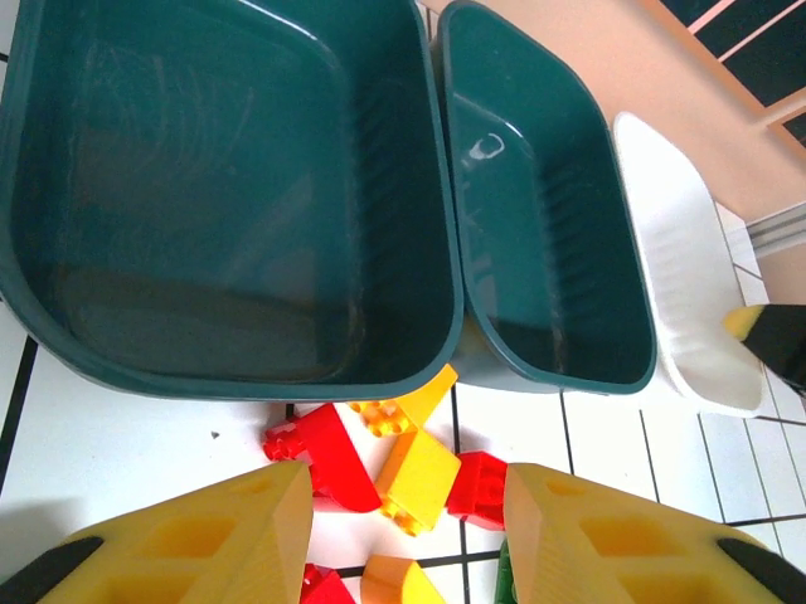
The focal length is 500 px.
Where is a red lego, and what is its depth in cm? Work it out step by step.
Location: (315, 439)
Edges: (294, 418), (339, 509)
Size in pixels = sqrt((339 - 294)**2 + (509 - 418)**2) = 102 px
Physical size ~ 4.0 cm
Distance = focal length * physical size / size in pixels = 500 * 4.0 / 102 = 19.6 cm
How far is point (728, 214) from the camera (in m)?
0.69
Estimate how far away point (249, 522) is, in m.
0.07
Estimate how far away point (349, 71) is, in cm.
30.1
